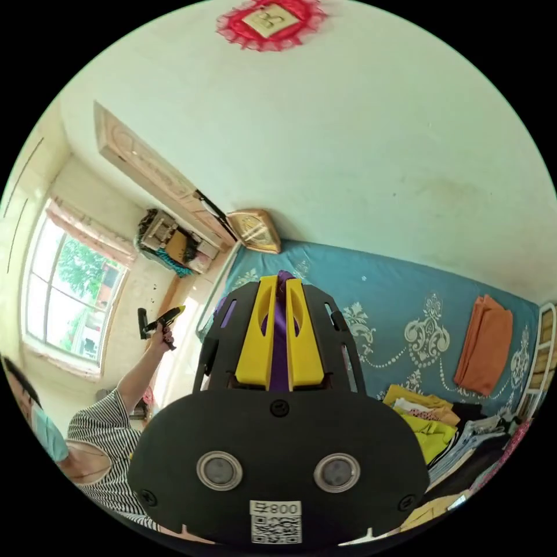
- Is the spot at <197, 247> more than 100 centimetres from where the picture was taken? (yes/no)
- yes
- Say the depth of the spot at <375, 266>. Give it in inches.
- That's 26.4 inches.
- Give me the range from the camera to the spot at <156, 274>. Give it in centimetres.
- The depth is 199.5 centimetres.
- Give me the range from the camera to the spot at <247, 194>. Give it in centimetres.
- 70.1 centimetres or so.
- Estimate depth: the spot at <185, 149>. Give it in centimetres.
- 50.4 centimetres from the camera.
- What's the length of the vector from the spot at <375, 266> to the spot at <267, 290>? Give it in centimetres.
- Looks like 71.7 centimetres.
